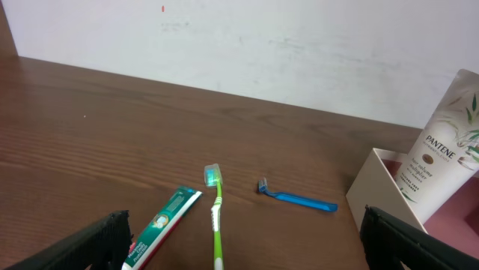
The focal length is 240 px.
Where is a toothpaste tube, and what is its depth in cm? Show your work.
Position in the image: (160, 227)
Endpoints: (150, 222), (167, 235)
Size in the image = √((167 − 150)² + (235 − 222)²) = 21 px
Real size ≈ 2.2 cm
Distance = focal length × real size / size in the image = 240 × 2.2 / 21 = 25.1 cm
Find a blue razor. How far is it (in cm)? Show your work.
Position in the image: (330, 207)
Endpoints: (258, 184), (333, 211)
Size in the image = √((333 − 258)² + (211 − 184)²) = 80 px
Real size ≈ 10.8 cm
Distance = focal length × real size / size in the image = 240 × 10.8 / 80 = 32.4 cm
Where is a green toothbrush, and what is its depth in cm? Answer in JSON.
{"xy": [213, 180], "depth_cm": 32.8}
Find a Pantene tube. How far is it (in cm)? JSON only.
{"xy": [439, 165], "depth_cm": 22.7}
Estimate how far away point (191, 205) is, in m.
0.29
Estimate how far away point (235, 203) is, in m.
0.32
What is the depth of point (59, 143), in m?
0.35
